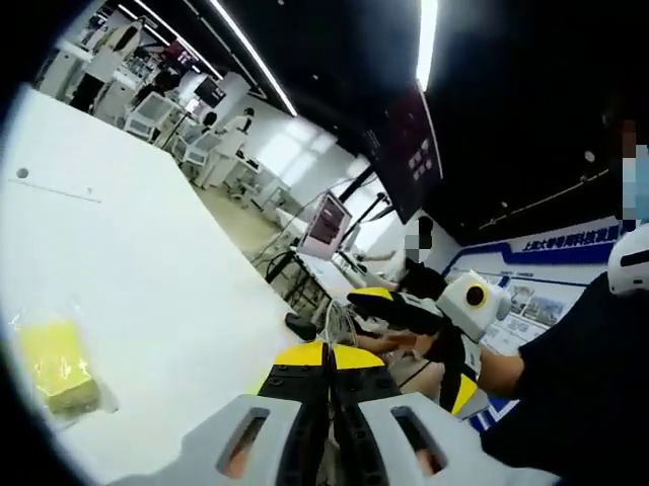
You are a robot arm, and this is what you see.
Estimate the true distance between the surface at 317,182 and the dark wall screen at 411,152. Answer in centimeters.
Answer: 425 cm
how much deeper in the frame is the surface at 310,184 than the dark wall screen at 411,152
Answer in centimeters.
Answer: 409 cm
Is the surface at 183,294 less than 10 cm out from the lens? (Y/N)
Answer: N
